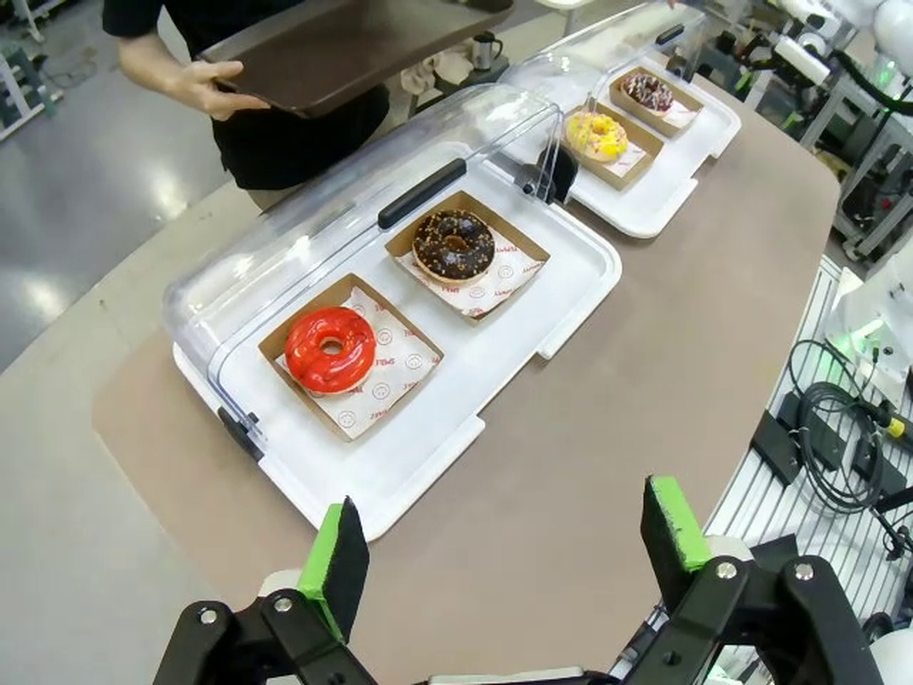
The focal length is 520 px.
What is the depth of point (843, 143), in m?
2.183
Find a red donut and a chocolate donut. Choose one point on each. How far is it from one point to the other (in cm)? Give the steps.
Red donut: at (334, 370), depth ~ 48.2 cm
Chocolate donut: at (451, 243), depth ~ 57.0 cm
Difference across the image ~ 17.7 cm
Depth difference = 57.0 - 48.2 = 8.8 cm
Total distance = sqrt(difference across the image**2 + depth difference**2) = sqrt(17.7**2 + 8.8**2) = 19.8 cm
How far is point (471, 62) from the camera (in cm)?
156.4
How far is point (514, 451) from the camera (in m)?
0.508
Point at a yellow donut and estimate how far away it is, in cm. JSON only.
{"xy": [597, 136], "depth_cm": 68.6}
